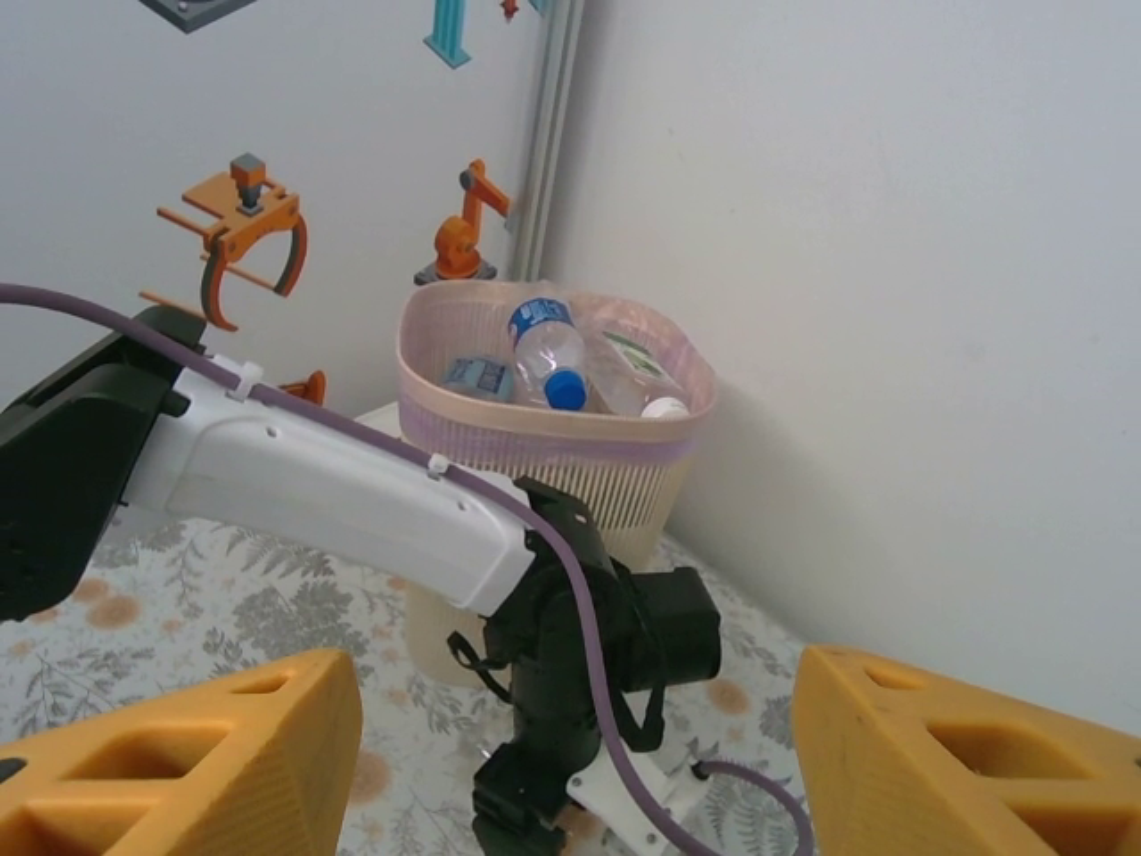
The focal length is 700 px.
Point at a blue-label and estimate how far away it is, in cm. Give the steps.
Location: (541, 311)
Endpoints: (509, 328), (566, 307)
Span in the image = sqrt((566 - 509)**2 + (328 - 307)**2) = 61 px
Physical span ~ 5.1 cm
Depth = focal length * physical span / span in the image = 700 * 5.1 / 61 = 58.5 cm
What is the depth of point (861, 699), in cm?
7.5
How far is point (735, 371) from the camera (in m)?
0.81
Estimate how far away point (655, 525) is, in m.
0.56
